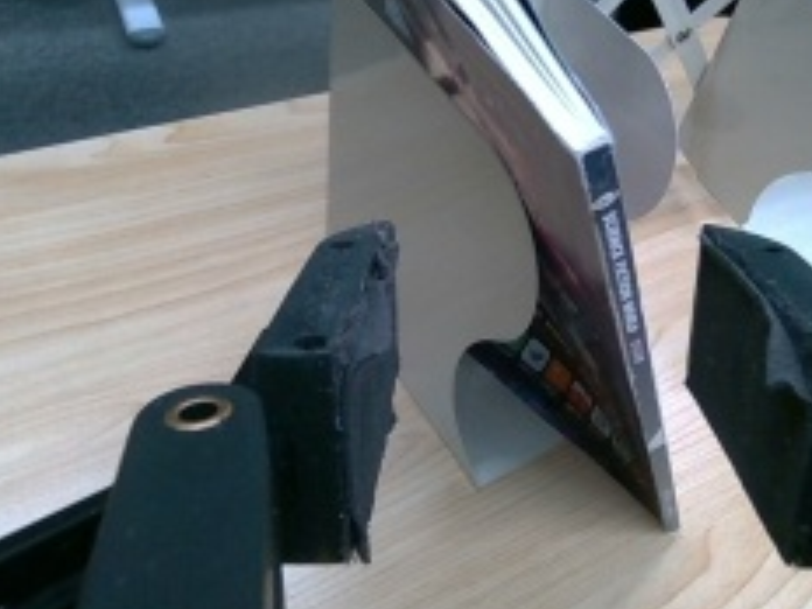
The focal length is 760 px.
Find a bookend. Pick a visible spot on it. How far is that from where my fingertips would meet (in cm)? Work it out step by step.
Where the fingertips would meet: at (537, 292), depth: about 11.4 cm
Bookend: at (418, 176), depth: about 26.3 cm
Forward = object depth - fingertip depth = 26.3 - 11.4 = 14.9 cm
Right of the fingertips: about -2.9 cm
Down from the fingertips: about -3.0 cm
Distance = sqrt(forward^2 + right^2 + down^2) = sqrt(14.9^2 + (-2.9)^2 + (-3.0)^2) = 15.5 cm
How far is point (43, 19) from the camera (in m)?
1.507
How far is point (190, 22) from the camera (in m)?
1.577
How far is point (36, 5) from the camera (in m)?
1.530
